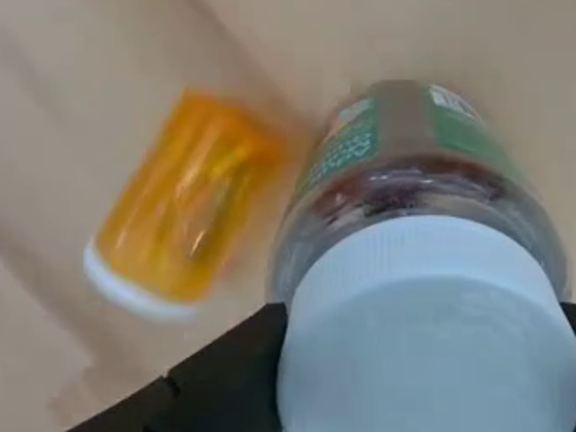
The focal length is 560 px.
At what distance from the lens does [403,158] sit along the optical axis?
0.363 feet

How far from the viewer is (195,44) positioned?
212mm

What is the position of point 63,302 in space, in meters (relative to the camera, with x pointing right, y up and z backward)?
(-0.093, -0.037, -0.253)

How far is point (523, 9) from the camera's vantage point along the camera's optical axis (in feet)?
0.578

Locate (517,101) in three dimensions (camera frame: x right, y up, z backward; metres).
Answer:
(0.078, 0.039, -0.183)

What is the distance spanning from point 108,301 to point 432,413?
0.189 metres

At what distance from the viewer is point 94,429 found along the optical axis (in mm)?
64

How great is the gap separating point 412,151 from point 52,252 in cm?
18.4

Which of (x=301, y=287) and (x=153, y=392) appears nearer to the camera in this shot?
(x=153, y=392)

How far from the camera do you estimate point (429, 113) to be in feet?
0.477

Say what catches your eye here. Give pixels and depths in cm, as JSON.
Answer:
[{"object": "green-labelled bottle", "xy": [413, 174], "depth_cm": 10.6}, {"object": "small orange bottle", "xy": [179, 198], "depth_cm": 18.7}]

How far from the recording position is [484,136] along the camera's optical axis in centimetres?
14.3

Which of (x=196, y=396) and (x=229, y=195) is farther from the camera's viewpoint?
(x=229, y=195)

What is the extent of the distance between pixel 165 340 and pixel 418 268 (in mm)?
182

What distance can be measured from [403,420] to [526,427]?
19 millimetres

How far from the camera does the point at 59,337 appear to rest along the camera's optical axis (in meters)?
0.258

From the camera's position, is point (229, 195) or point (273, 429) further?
point (229, 195)

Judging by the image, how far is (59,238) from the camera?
9.71 inches
